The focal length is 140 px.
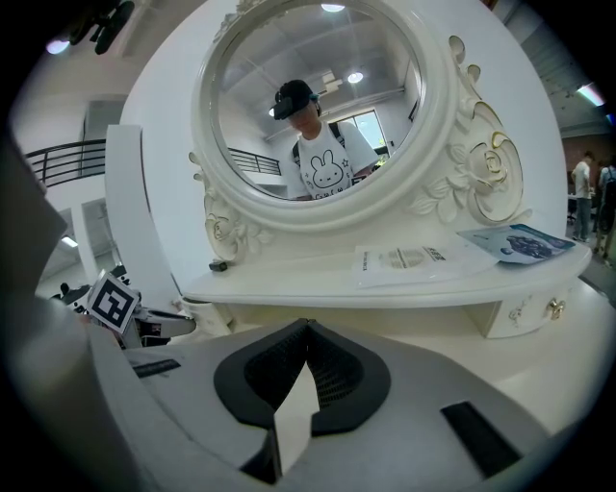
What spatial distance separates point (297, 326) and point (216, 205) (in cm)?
33.4

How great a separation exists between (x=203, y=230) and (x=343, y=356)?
1.492 feet

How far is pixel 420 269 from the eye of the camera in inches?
4.90

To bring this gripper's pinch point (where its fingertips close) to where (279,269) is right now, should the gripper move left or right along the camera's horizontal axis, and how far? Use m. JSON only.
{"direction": "left", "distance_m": 0.043}

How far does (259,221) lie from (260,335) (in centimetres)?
21.5

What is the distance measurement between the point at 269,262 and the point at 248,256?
0.058 metres

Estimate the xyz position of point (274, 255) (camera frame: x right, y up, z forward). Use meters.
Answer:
(-0.068, -0.020, 0.288)

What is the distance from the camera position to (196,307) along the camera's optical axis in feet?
0.746

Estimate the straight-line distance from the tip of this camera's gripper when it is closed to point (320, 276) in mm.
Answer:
78

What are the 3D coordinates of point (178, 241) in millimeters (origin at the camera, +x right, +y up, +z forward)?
(-550, 15, 497)

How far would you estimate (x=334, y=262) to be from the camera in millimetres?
209

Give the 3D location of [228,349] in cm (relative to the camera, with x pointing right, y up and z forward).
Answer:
(-4.3, -5.7, 6.3)

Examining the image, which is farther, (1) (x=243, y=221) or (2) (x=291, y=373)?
(1) (x=243, y=221)

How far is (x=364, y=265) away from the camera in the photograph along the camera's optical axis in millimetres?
165

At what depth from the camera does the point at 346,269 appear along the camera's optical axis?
178 millimetres

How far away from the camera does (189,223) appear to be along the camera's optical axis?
1.311 ft

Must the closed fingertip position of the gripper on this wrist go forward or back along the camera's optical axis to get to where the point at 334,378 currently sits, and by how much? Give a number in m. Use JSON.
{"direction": "back", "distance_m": 0.035}

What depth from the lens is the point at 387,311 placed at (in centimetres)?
19.3

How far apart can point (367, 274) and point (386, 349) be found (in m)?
0.089

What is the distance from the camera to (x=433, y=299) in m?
0.092

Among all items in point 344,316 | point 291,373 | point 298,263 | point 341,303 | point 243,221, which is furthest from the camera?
point 243,221

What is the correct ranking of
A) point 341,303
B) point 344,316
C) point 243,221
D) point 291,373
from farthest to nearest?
point 243,221, point 344,316, point 341,303, point 291,373

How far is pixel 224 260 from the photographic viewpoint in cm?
34.7

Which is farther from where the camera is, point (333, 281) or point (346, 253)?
point (346, 253)

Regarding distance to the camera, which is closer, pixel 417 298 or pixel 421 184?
pixel 417 298

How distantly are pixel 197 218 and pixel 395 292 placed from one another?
1.608 feet

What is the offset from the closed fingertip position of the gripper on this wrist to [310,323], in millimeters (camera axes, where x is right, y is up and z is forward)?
(9, -5, -7)
